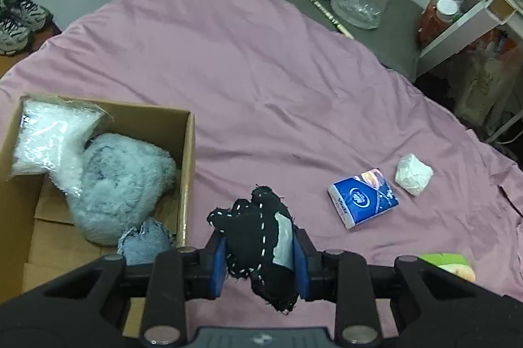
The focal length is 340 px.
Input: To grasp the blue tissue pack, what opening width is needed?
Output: 2.0 inches
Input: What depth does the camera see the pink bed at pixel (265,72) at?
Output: 17.4 inches
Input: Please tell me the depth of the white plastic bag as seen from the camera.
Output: 8.6 inches
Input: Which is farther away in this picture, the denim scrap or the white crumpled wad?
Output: The white crumpled wad
